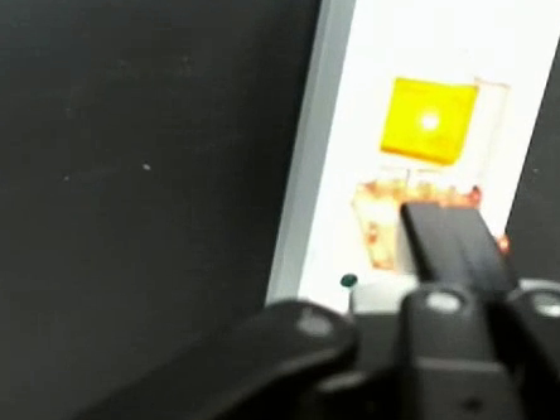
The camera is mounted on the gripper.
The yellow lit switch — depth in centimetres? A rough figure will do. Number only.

23

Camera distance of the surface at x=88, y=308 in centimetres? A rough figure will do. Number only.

27

